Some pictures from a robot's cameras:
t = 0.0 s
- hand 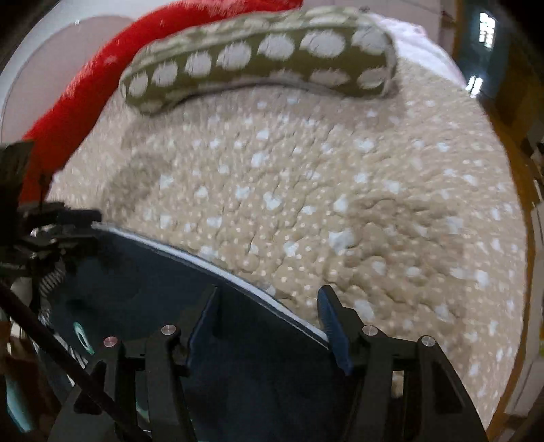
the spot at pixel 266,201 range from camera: 161 millimeters.
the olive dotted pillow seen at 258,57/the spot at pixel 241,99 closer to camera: The olive dotted pillow seen at 258,57.
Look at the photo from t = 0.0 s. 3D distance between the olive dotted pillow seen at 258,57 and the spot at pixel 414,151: 191 millimeters.
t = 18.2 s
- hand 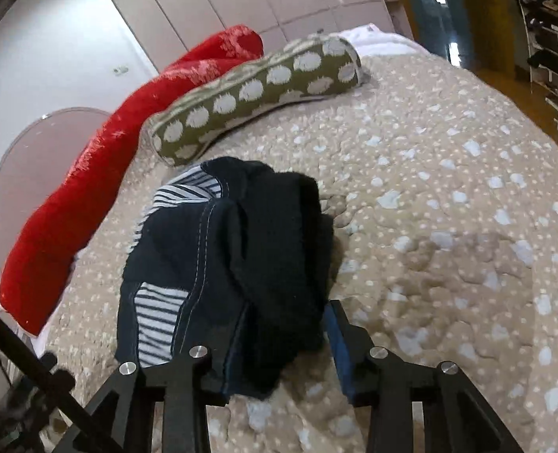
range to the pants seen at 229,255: 126 millimeters.
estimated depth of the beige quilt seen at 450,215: 131 millimeters.
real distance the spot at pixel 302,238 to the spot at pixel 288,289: 28 millimeters.
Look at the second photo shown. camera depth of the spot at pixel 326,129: 284 millimeters.
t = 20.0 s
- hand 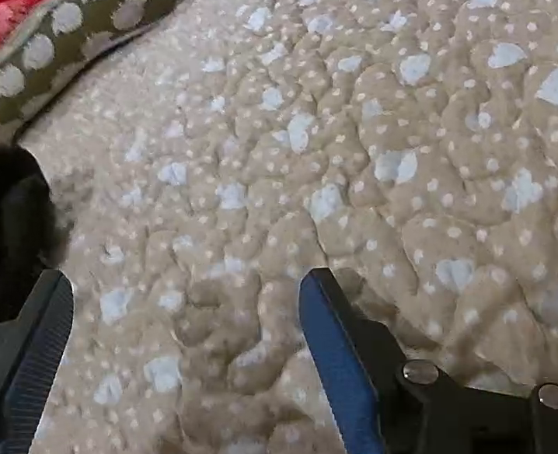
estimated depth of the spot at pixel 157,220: 193 millimeters.
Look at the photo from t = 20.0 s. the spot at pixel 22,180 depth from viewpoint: 234 millimeters.
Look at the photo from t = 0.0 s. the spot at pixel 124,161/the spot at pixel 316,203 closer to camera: The spot at pixel 316,203.
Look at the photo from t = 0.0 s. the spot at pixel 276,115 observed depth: 199 millimeters.
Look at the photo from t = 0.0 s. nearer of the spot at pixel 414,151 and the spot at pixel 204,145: The spot at pixel 414,151.
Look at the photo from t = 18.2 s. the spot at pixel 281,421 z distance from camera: 102 millimeters.
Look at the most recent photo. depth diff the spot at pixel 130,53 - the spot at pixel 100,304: 240 millimeters.
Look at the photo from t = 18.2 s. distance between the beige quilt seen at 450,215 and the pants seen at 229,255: 141 millimeters.
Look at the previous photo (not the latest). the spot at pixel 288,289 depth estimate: 122 millimeters.
